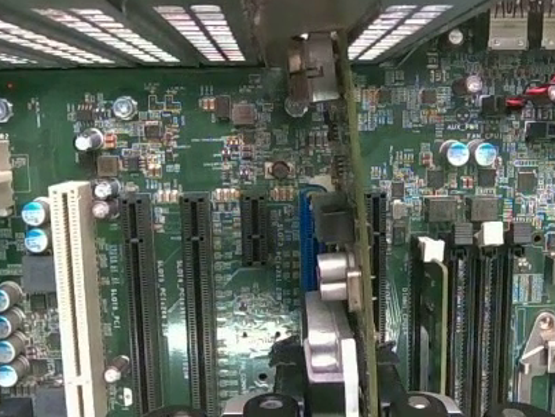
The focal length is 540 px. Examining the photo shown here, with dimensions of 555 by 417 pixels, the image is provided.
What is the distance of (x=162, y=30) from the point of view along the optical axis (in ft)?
0.384

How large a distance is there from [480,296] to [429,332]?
3.0 centimetres

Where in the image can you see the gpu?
[338,271]

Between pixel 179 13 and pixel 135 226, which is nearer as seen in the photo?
pixel 179 13

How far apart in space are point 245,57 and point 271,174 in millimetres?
44

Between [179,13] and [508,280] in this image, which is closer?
[179,13]

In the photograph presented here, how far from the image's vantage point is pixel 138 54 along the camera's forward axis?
0.511 ft

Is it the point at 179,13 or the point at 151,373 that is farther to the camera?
the point at 151,373

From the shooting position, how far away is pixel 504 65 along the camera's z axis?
185mm

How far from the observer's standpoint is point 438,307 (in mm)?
168

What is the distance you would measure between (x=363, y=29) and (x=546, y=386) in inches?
6.36

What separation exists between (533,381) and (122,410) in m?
0.155

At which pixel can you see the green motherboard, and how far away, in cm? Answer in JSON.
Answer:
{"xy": [220, 132], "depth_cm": 19.0}

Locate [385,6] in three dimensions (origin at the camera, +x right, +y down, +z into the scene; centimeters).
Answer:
(1.9, -3.6, 9.3)

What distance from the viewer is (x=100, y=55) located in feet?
0.518

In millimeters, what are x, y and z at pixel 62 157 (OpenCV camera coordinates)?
(-74, -18, 192)

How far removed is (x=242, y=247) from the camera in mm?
191

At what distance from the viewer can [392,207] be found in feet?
0.633

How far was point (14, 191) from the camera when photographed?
0.633 ft
